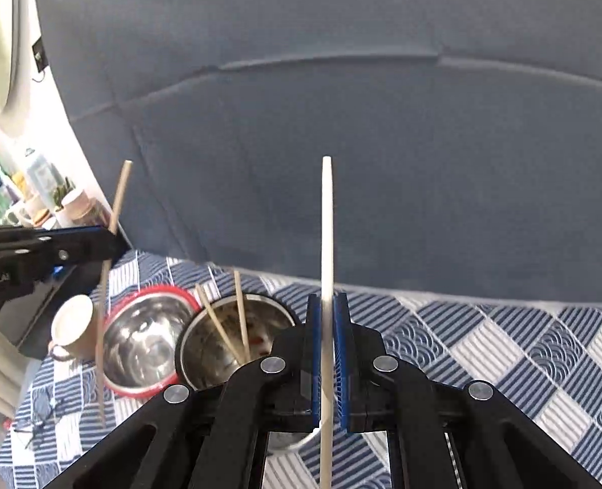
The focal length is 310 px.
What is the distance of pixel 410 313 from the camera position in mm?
392

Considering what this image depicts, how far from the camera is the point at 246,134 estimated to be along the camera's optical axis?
318 millimetres

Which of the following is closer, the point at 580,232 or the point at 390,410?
the point at 390,410

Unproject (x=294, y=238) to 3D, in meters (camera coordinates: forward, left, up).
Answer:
(0.413, 0.009, 0.007)

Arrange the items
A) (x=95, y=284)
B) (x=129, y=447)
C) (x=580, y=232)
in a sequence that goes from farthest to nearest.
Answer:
(x=95, y=284) → (x=580, y=232) → (x=129, y=447)

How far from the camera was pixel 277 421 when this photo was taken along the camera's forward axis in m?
0.067

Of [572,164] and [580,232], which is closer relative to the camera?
[572,164]

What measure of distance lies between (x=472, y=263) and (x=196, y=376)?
1.066 feet

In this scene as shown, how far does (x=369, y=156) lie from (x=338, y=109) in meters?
0.056

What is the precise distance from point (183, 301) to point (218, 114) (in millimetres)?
252

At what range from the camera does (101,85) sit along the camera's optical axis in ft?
1.090

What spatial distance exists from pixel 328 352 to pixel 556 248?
0.330 m

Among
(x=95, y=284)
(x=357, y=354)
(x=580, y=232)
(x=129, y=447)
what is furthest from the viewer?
(x=95, y=284)

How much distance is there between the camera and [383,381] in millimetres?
74

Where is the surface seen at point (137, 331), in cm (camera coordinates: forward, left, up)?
(41.0, 24.7, -13.3)

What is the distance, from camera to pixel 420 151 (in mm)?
266

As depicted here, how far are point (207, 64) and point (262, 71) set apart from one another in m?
0.064

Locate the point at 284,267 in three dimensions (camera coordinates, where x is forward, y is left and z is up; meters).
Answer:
(0.464, 0.025, -0.034)

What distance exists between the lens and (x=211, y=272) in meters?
0.515

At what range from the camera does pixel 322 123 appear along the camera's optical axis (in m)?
0.282

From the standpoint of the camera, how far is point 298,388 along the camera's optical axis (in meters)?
0.074

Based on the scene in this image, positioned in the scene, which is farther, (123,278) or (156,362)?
(123,278)

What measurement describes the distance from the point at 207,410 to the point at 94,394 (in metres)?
0.458
